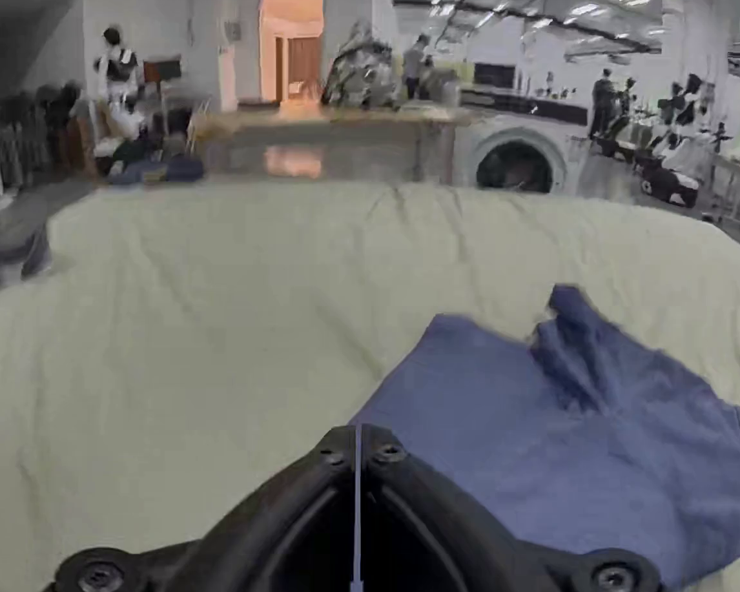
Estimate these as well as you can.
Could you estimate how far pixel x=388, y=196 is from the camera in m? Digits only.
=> 0.849
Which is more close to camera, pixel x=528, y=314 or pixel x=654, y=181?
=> pixel x=528, y=314
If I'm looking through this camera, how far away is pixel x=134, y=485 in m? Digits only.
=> 0.234
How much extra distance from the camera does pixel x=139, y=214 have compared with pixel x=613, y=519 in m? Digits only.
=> 0.420
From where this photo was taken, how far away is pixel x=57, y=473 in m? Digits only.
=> 0.218
